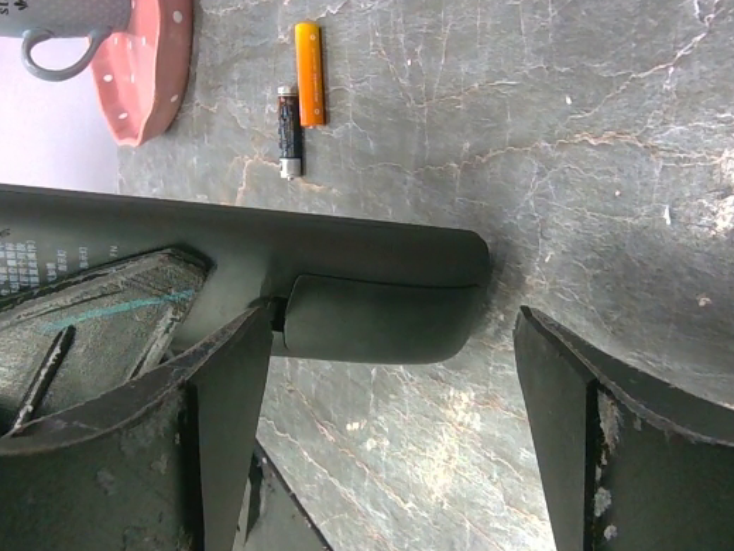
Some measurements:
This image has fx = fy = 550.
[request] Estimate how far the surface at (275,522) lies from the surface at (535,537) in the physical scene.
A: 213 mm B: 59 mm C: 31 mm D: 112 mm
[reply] A
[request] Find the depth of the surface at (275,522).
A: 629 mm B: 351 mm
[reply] B
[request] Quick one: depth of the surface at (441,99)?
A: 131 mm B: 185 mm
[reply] B
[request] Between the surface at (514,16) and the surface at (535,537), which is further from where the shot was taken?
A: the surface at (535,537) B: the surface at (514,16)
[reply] A
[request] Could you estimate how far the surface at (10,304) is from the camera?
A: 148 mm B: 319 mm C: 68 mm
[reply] A
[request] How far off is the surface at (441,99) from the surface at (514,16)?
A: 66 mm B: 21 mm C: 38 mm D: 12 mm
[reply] C
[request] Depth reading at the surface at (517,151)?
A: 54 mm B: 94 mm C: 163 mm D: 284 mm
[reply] C
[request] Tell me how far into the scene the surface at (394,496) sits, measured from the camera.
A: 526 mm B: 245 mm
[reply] B
